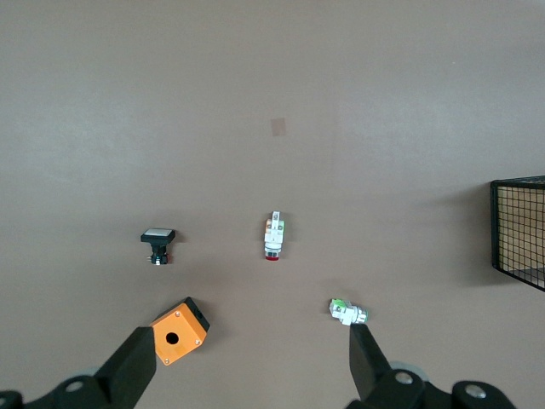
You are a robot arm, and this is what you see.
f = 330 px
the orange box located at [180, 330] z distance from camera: 55 cm
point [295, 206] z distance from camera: 58 cm
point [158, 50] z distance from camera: 56 cm
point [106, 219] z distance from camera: 59 cm
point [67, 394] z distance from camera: 10 cm
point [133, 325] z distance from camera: 61 cm
